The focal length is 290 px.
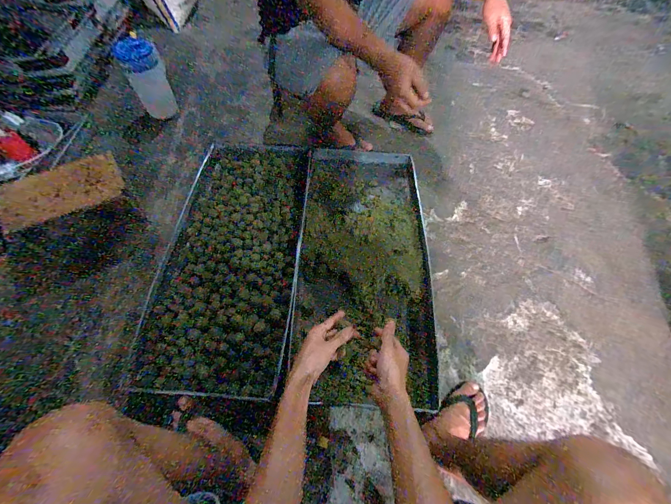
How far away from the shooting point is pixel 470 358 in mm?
748

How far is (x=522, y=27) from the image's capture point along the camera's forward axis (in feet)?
4.884

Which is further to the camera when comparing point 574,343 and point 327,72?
point 327,72

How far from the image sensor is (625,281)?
0.836 meters

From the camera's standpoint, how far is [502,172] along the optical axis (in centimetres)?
105.6

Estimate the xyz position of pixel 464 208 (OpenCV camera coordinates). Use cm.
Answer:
(43.4, -14.6, 97.4)

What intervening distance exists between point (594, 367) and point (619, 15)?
79.93 inches

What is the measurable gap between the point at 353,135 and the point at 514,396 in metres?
0.926

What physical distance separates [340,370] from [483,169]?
0.920m

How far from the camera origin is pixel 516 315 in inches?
31.60

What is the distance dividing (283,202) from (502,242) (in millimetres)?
703

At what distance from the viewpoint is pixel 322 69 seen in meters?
0.953

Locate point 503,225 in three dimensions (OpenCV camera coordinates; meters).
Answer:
(0.547, -0.086, 0.946)

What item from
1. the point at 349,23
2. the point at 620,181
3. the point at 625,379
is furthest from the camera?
the point at 620,181

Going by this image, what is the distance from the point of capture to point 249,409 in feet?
2.088

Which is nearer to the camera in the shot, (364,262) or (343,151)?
(364,262)

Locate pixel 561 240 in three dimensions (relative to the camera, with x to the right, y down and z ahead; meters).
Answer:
(0.715, -0.037, 0.918)

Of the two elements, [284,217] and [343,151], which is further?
[343,151]

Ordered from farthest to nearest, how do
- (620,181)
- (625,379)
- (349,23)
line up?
(620,181)
(349,23)
(625,379)

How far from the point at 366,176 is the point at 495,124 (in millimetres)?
624

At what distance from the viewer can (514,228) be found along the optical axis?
3.089 ft

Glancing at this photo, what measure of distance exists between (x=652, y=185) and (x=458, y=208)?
29.19 inches

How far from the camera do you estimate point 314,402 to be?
1.539ft
